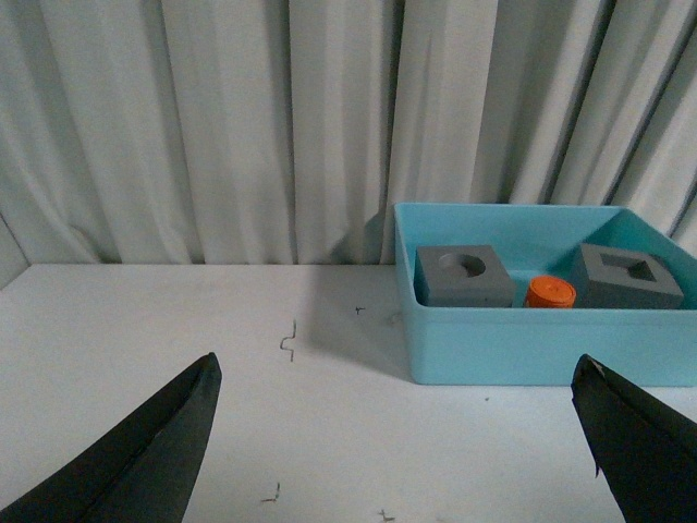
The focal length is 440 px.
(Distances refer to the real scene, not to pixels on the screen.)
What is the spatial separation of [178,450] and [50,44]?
56.8 centimetres

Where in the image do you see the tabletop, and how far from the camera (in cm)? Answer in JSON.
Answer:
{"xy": [290, 341], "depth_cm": 50.0}

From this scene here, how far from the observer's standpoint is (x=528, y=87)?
519 millimetres

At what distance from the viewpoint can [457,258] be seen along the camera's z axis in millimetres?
493

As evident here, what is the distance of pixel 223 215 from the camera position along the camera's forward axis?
0.59 m

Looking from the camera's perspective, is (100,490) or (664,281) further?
(664,281)

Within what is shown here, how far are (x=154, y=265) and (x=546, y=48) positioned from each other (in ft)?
1.92

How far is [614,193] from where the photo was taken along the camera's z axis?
0.60 metres

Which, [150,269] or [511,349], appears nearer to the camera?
[511,349]

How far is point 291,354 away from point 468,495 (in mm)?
227

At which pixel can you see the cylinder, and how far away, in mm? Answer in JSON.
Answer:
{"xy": [551, 291], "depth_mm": 459}

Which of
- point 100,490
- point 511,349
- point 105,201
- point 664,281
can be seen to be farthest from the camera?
point 105,201

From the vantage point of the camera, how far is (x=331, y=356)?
18.88 inches

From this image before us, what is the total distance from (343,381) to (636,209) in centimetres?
47.2

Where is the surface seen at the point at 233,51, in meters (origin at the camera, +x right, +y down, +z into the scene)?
(-0.124, -0.235, 0.469)

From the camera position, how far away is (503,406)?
1.382ft

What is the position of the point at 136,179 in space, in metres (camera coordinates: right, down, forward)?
(-0.269, -0.113, 0.551)

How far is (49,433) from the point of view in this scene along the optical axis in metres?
0.39

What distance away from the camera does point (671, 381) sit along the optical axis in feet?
1.45
